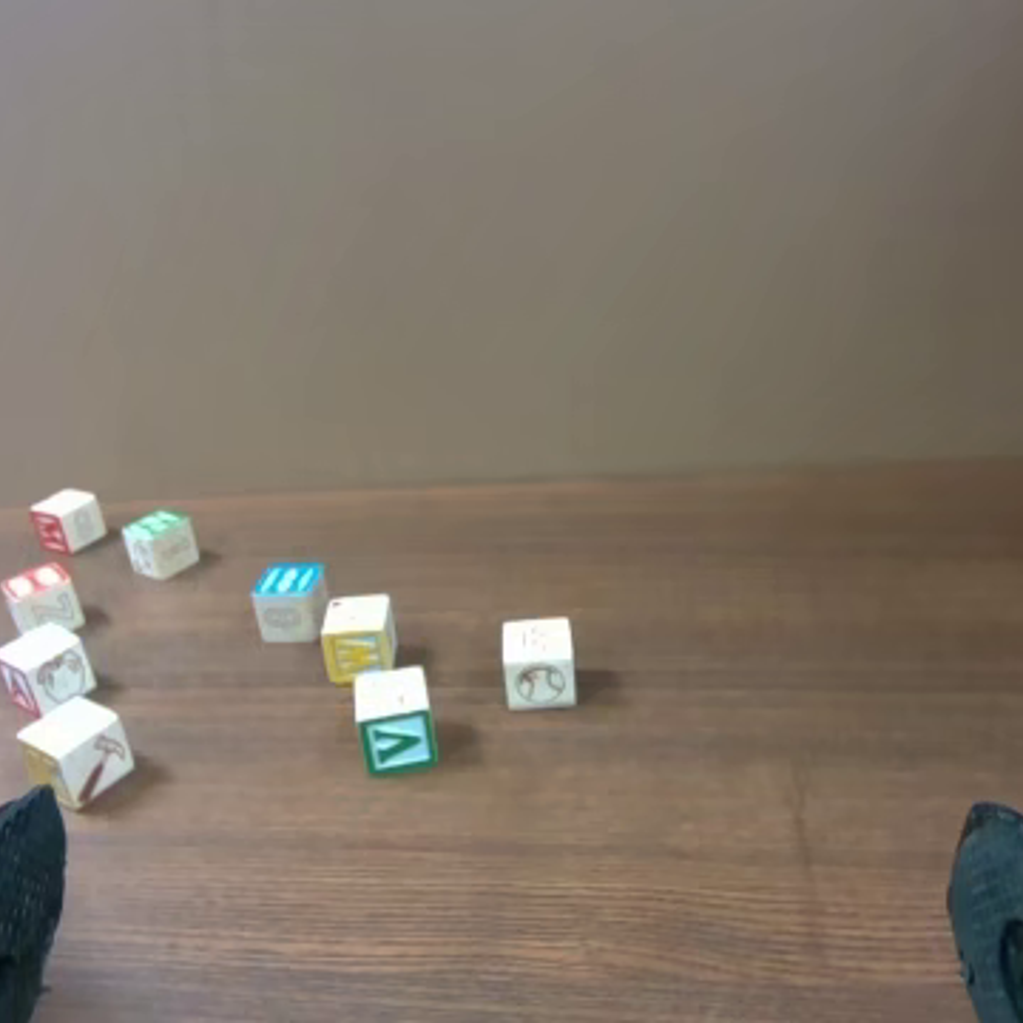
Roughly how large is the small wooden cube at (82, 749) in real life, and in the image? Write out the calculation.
Physical size ≈ 4.1 cm
Edges: (31, 780), (122, 726)
Apparent size = √((122 - 31)² + (780 - 726)²) = 106 px
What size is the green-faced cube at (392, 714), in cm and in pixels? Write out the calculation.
Physical size ≈ 4.0 cm
Edges: (385, 672), (403, 770)
Apparent size = √((403 - 385)² + (770 - 672)²) = 100 px
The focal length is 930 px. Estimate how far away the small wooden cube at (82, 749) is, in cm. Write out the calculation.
Distance from the camera = focal length × physical size / apparent size = 930 × 4.1 / 106 = 36.0 cm
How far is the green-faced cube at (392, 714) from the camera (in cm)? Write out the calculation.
Distance from the camera = focal length × physical size / apparent size = 930 × 4.0 / 100 = 37.2 cm
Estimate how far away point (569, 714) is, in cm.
40.1
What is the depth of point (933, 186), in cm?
52.9
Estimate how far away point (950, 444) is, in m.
0.596
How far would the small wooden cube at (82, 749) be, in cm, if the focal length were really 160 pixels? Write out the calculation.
Distance from the camera = focal length × physical size / apparent size = 160 × 4.1 / 106 = 6.2 cm
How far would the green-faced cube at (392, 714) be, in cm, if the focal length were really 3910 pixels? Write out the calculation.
Distance from the camera = focal length × physical size / apparent size = 3910 × 4.0 / 100 = 156.4 cm
